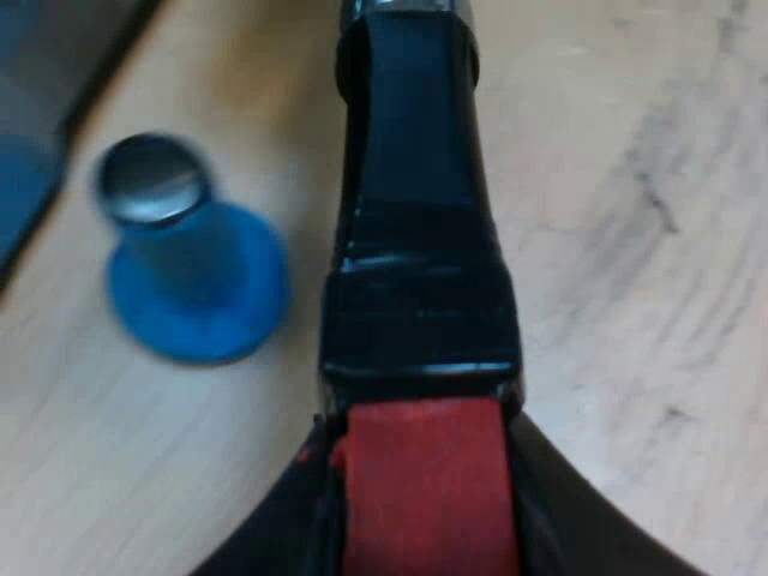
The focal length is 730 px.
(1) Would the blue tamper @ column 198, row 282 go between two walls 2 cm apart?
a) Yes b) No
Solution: b
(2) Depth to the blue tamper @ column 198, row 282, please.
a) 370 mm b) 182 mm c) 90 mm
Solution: b
